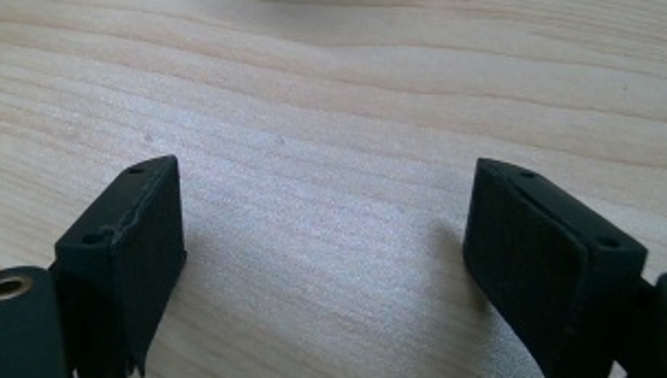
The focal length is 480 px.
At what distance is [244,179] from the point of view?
4.46 inches

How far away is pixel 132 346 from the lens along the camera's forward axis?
0.064 meters

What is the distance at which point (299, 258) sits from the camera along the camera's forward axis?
0.105 meters

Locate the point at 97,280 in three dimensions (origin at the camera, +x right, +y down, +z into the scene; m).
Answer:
(-0.030, 0.012, 0.058)

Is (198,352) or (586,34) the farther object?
(586,34)

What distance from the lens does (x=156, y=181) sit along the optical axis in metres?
0.075

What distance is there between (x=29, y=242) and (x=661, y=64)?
172 mm

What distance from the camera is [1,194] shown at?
0.105m

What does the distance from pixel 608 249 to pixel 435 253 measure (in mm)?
46

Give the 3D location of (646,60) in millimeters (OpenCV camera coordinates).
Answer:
(88, -37, 143)

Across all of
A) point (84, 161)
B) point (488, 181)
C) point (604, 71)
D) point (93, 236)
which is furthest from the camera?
point (604, 71)

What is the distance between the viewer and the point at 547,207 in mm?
75

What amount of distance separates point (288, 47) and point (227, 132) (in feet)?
0.109

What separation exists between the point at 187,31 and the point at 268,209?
62 mm

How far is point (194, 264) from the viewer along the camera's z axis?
0.102 meters

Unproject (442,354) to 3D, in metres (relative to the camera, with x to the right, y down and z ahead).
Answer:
(0.021, 0.033, 0.099)

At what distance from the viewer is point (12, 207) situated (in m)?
0.104

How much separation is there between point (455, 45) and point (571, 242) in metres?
0.086

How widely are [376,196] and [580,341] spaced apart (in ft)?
0.183

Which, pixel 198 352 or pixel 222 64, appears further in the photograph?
pixel 222 64

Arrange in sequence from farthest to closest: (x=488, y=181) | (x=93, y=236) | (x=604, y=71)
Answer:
(x=604, y=71)
(x=488, y=181)
(x=93, y=236)

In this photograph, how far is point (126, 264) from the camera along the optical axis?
0.201ft

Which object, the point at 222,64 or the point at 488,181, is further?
the point at 222,64
